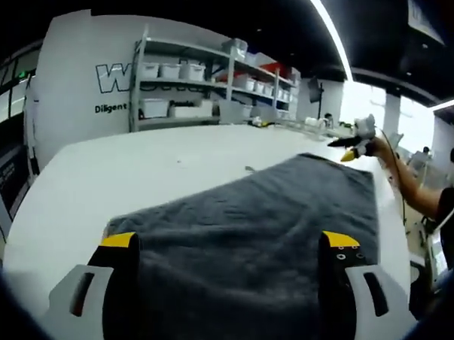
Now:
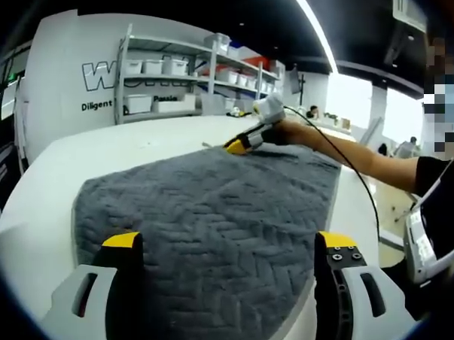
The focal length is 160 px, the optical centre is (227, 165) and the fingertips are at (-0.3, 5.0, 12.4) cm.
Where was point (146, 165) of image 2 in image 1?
[188, 198]
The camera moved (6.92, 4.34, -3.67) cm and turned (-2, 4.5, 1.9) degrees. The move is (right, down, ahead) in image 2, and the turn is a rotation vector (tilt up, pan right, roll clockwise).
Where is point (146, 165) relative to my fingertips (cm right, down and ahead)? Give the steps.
Same point in image 1: (188, 198)
Lens distortion: small
Without the rotation = (188, 198) rotated by (2, -4.5, -1.9) degrees = (176, 194)
Shift in x = 176 - 146 = 30 px
Pixels from centre = 176 - 227 = -51 px
Depth = (focal length * move right - pixels from centre * move ahead) / shift = (160 * 6.92 - (-51) * (-3.67)) / 30 = (1107.2 - 187.17) / 30 = 920.03 / 30 = 30.7 cm
Right of the camera ≈ -17.1 cm
Down from the camera ≈ -0.1 cm
From the fingertips = (right, down, depth) - fingertips = (-17.1, -0.1, 30.7) - (-0.3, 5.0, 12.4) = (-16.8, -5.1, 18.3) cm
Between the fingers? no
